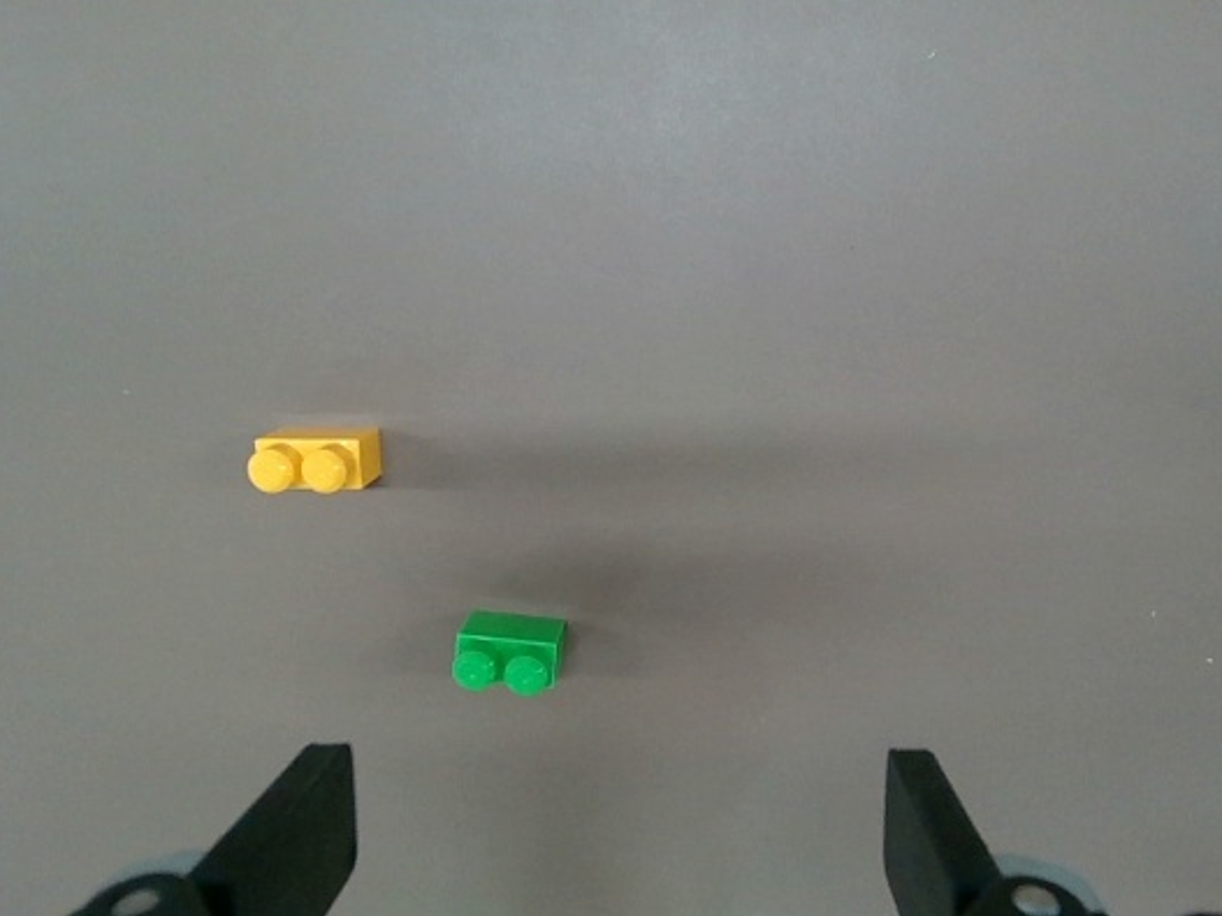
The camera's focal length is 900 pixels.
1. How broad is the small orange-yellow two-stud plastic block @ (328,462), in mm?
~37mm
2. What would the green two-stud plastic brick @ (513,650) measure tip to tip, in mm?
~66mm
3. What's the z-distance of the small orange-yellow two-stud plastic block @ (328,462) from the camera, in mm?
~521mm
